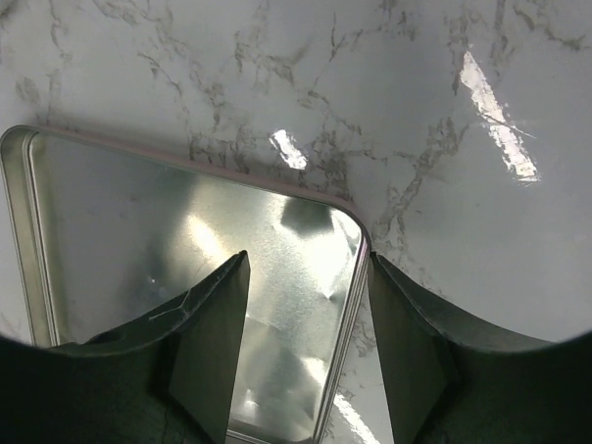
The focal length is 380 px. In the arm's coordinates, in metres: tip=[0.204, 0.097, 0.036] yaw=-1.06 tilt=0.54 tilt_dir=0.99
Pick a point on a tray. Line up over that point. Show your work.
Tray: pixel (121, 225)
Spot straight below the gripper: (323, 233)
Offset right in the image ≈ -0.109 m
Offset up in the image ≈ -0.008 m, after correcting for the viewing angle (in raw pixels, the point is above the landing spot)
Image right, in the arm's axes = (cos(yaw), sin(yaw)) = (cos(-1.06), sin(-1.06)) = (0.489, -0.872)
Image up, in the arm's axes = (-sin(yaw), cos(yaw)) = (0.872, 0.489)
Move = offset right * image right + offset up * image up = -0.109 * (0.489, -0.872) + (-0.008) * (0.872, 0.489) = (-0.060, 0.091) m
New position = tip + move = (0.204, 0.097) + (-0.060, 0.091) = (0.144, 0.188) m
Distance to move = sqrt((-0.060)^2 + 0.091^2) = 0.109 m
Lined up already (within 0.02 m)? 0.109 >= 0.02, so no
